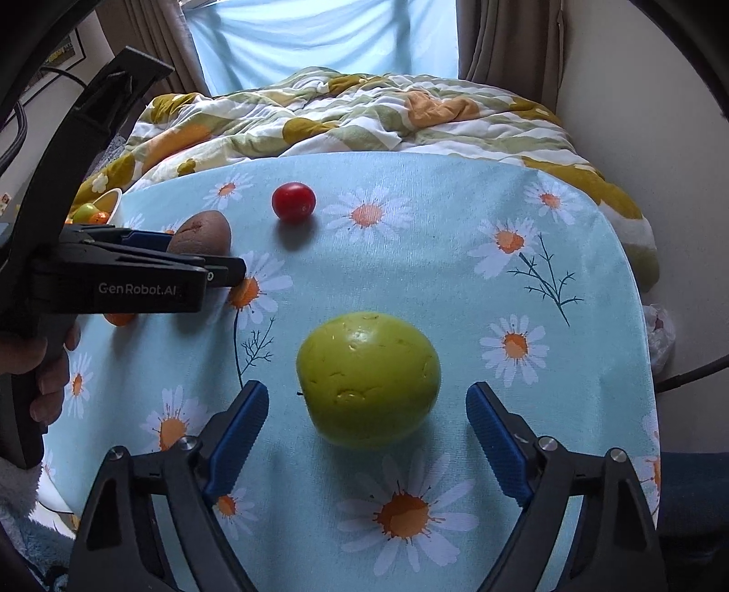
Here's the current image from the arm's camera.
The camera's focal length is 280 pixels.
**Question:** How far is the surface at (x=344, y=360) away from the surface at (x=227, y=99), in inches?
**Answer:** 39.4

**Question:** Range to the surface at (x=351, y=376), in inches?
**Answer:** 3.3

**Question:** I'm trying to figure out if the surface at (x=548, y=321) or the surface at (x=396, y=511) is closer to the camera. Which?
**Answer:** surface at (x=396, y=511)

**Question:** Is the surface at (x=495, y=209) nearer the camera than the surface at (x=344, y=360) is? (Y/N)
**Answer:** N

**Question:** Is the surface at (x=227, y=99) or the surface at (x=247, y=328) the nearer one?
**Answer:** surface at (x=247, y=328)

